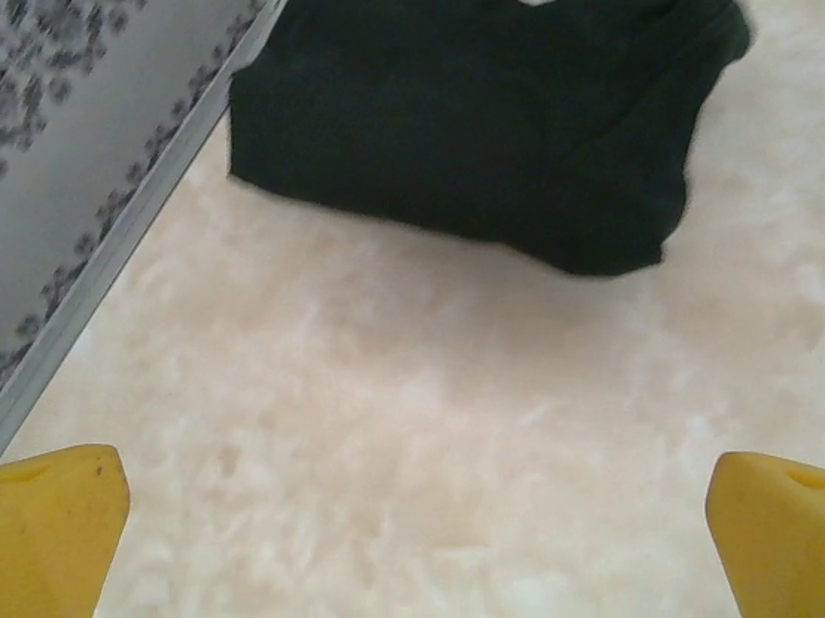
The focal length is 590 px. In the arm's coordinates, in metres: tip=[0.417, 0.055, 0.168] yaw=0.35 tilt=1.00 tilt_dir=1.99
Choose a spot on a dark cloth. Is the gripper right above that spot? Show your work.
Dark cloth: pixel (410, 96)
Where the gripper would land: (456, 558)
Offset right in the picture: about -0.014 m
Offset up in the picture: about 0.192 m
Picture right, in the arm's axes = (cos(yaw), sin(yaw)) = (cos(0.35), sin(0.35)) = (0.939, 0.343)
Picture up, in the arm's axes = (-sin(yaw), cos(yaw)) = (-0.343, 0.939)
Move = offset right * picture right + offset up * picture up = -0.014 * (0.939, 0.343) + 0.192 * (-0.343, 0.939) = (-0.079, 0.175) m
Target = tip + move = (0.417, 0.055) + (-0.079, 0.175) = (0.338, 0.230) m
Distance to move = sqrt((-0.079)^2 + 0.175^2) = 0.192 m
Lined up (within 0.02 m)? 0.192 >= 0.02, so no
